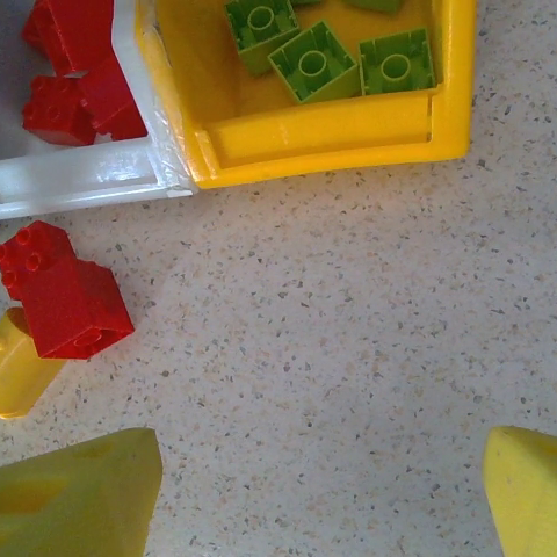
(1) What is the separation between the fingertips and the yellow bin at <323, 134>, in inches?
Solution: 5.2
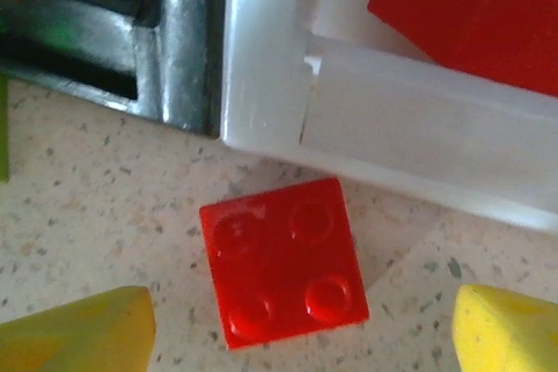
(2) What is the separation between the fingertips and the red lego, in inches?
Solution: 0.4
